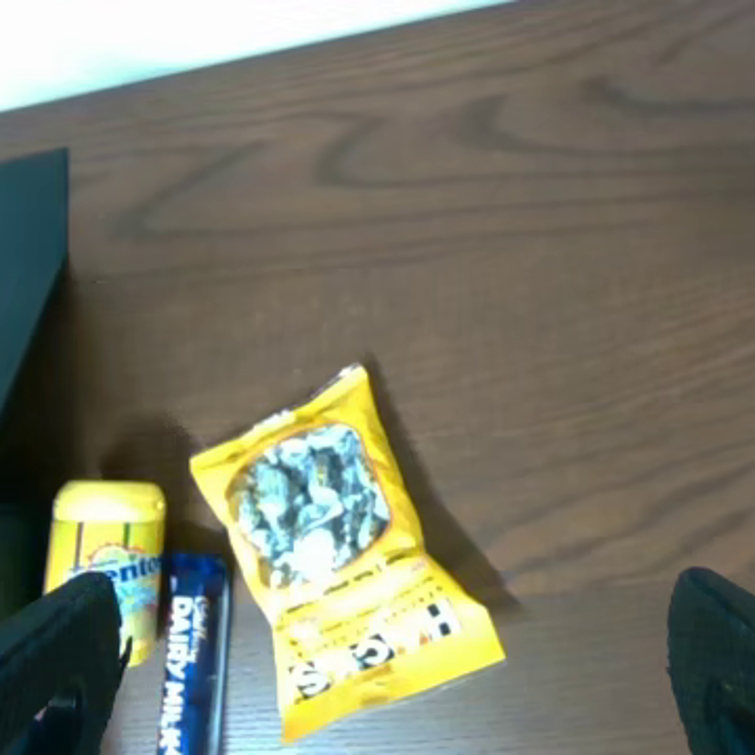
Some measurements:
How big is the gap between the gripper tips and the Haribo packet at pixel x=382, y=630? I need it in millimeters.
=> roughly 253 mm
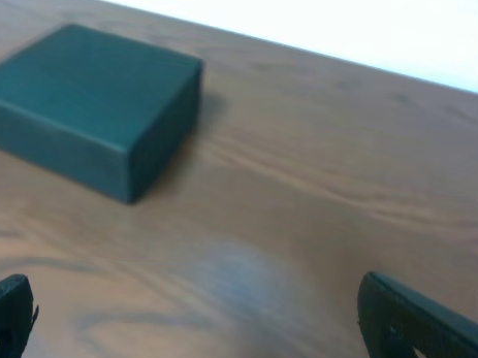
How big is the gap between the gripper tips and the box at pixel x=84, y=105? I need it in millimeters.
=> roughly 277 mm
